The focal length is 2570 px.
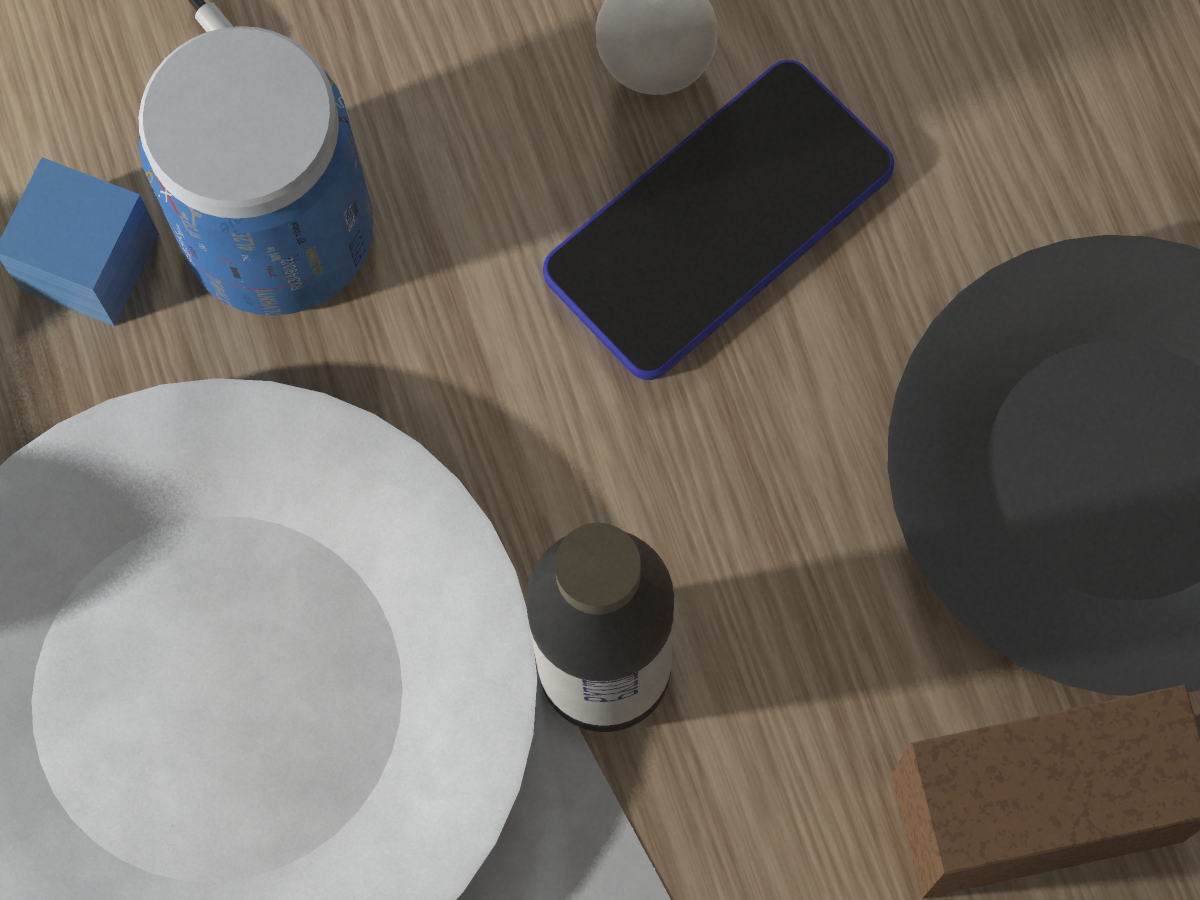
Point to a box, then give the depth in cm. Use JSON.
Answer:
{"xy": [1051, 791], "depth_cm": 96.8}

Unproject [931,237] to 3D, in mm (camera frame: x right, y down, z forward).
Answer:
(144, -92, 1113)

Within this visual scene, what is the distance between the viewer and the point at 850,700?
1.055 metres

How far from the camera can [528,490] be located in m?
1.083

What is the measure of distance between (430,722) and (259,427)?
145mm

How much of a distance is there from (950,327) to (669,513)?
142 mm

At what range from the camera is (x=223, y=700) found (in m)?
1.055

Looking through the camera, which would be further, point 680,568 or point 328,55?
point 328,55

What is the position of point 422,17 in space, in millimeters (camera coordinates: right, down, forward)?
(-79, -193, 1147)

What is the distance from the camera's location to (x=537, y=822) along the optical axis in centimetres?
104.3

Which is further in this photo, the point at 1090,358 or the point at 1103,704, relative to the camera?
the point at 1090,358

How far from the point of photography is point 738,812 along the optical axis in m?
1.043

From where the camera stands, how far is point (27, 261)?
1068mm

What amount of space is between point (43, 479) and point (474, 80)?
0.258 m

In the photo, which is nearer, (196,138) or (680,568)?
(196,138)

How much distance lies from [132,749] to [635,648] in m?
0.241

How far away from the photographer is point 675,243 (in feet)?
3.627

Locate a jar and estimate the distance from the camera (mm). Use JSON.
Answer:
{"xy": [256, 170], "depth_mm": 995}

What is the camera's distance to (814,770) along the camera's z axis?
1.047 metres
